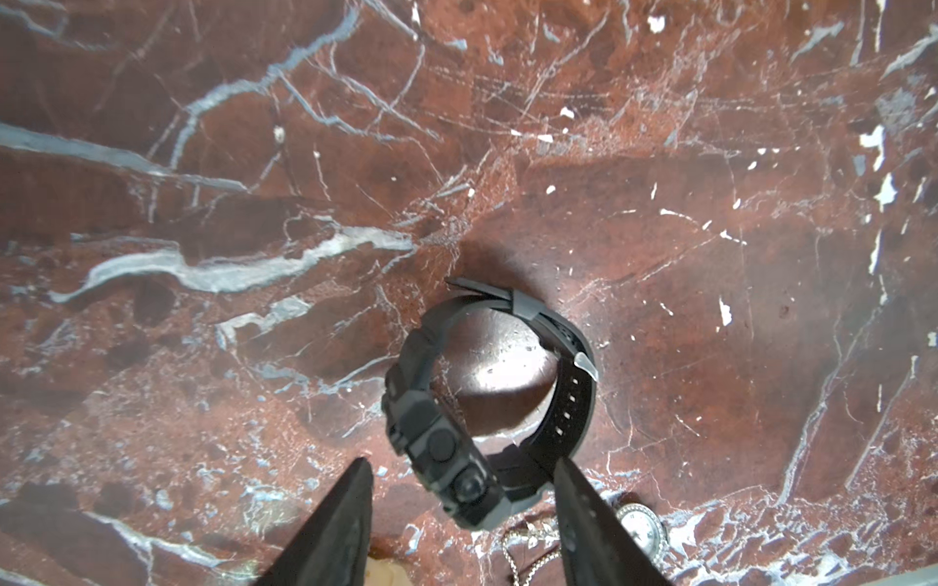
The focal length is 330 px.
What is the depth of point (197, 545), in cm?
14.3
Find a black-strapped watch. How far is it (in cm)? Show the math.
Location: (483, 487)
Opposite edges: (425, 486), (550, 310)
Span in the image = √((550 − 425)² + (486 − 310)²) = 216 px
Physical span ≈ 6.4 cm
Distance = focal length × physical span / span in the image = 330 × 6.4 / 216 = 9.8 cm
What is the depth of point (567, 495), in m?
0.083
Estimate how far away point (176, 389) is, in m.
0.127
